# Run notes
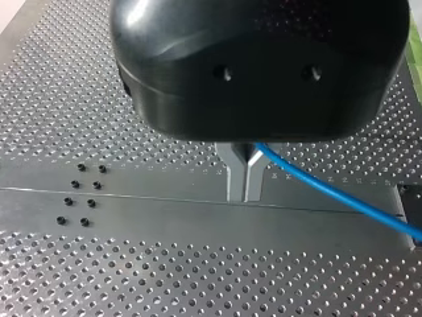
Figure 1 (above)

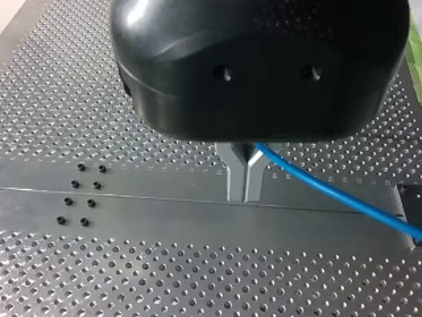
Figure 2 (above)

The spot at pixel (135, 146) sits 61 centimeters from the camera.
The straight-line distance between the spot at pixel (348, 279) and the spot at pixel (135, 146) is 35 centimeters.
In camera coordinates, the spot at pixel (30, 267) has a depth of 47 centimeters.
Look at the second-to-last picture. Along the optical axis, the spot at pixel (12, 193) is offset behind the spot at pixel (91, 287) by 9 centimeters.
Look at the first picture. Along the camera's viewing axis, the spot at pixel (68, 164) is 58 centimeters out.
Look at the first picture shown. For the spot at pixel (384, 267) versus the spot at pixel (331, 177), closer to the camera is the spot at pixel (384, 267).
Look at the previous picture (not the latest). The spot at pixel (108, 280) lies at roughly 47 centimeters from the camera.
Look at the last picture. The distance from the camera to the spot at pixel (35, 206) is 53 centimeters.
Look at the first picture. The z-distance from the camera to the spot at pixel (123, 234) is 51 centimeters.
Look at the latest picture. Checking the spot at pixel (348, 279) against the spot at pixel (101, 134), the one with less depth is the spot at pixel (348, 279).
